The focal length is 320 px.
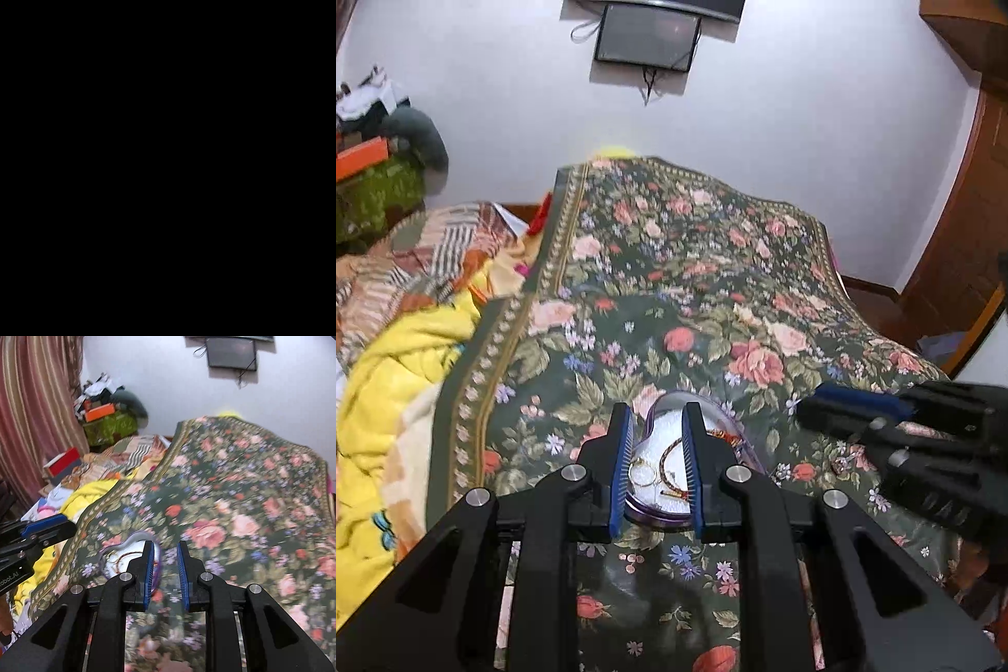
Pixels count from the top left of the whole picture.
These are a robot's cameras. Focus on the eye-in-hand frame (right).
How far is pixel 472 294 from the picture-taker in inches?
12.29

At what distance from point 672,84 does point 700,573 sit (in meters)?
1.466

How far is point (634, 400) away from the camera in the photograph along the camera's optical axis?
24.8 centimetres

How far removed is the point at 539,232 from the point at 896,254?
218.4 centimetres

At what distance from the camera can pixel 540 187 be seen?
4.106ft

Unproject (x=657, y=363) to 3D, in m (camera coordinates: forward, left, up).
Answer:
(0.273, 0.012, -0.023)

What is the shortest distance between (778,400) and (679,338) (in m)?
0.104

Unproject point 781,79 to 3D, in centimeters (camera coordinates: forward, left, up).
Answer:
(100.9, -50.0, 113.4)

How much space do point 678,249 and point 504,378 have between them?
1.378 ft

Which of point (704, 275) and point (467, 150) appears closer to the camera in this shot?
point (704, 275)

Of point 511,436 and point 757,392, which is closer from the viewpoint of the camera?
point 511,436

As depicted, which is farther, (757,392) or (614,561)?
(757,392)

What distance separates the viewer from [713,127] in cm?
117.1

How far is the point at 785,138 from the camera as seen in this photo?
121.9cm

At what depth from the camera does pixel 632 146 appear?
1197mm

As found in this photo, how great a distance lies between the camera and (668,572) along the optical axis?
152mm

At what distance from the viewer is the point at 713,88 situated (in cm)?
104.0
